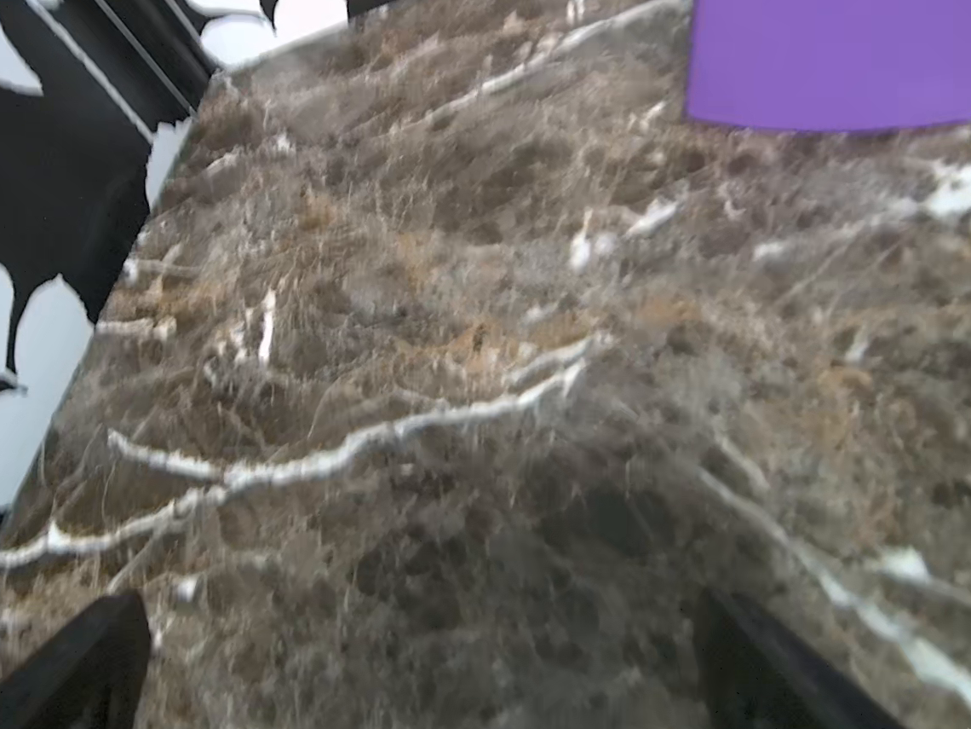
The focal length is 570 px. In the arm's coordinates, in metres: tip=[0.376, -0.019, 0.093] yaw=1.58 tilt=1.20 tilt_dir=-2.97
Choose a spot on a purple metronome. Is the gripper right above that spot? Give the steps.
Purple metronome: pixel (858, 0)
Going straight down, the gripper lands at: (539, 689)
Error right in the picture: about 0.135 m
Error up in the picture: about 0.159 m
Picture right, in the arm's axes = (cos(yaw), sin(yaw)) = (cos(1.58), sin(1.58)) = (-0.009, 1.000)
Picture up, in the arm's axes = (-sin(yaw), cos(yaw)) = (-1.000, -0.009)
Move = error right * picture right + error up * picture up = 0.135 * (-0.009, 1.000) + 0.159 * (-1.000, -0.009) = (-0.160, 0.134) m
Goal = tip + move = (0.376, -0.019) + (-0.160, 0.134) = (0.216, 0.115) m
Length of the move = sqrt((-0.160)^2 + 0.134^2) = 0.209 m
Lined up (within 0.02 m)? 0.209 >= 0.02, so no
